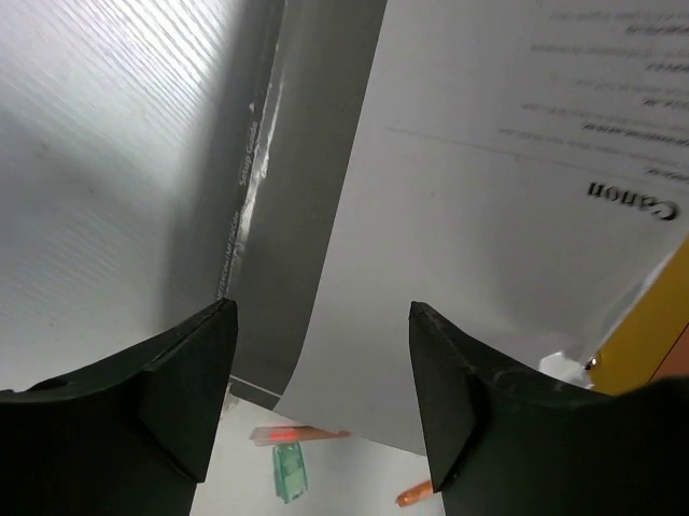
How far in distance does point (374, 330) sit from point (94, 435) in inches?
5.18

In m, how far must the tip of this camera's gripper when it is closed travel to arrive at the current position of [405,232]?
0.050

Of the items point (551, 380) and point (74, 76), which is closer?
point (551, 380)

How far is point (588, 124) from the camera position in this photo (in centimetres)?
14.2

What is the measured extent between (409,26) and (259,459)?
1.133ft

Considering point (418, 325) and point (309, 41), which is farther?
point (309, 41)

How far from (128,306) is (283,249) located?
9.8cm

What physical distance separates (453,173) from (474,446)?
0.363ft

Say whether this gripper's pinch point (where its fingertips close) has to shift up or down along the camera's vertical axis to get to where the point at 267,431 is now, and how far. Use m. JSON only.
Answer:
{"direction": "down", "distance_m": 0.125}

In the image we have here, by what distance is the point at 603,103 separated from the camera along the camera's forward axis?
139 mm

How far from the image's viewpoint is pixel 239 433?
33.3cm

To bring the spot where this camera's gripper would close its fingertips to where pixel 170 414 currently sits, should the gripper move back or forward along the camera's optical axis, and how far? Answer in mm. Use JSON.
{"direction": "back", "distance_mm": 58}

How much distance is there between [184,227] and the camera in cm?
22.8

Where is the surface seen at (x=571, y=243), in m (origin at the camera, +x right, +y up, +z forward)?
(0.086, 0.007, 0.154)

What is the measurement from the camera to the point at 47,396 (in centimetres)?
6.5

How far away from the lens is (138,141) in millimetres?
193

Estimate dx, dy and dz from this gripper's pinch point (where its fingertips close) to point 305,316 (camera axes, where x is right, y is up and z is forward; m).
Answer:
(-0.009, -0.008, 0.046)

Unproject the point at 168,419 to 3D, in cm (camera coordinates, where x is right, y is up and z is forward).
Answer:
(-3.6, -3.4, 9.1)

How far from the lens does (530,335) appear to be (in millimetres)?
168

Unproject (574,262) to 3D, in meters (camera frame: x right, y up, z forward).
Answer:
(0.088, 0.000, 0.155)

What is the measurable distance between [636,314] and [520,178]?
0.212 metres

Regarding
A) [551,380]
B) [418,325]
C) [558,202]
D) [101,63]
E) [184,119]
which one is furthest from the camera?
[184,119]

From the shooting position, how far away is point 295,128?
7.53 inches

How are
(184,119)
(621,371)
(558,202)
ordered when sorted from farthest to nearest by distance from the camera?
(621,371) → (184,119) → (558,202)

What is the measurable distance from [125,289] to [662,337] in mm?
342

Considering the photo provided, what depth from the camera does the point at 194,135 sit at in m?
0.208

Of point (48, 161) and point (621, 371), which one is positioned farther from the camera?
point (621, 371)
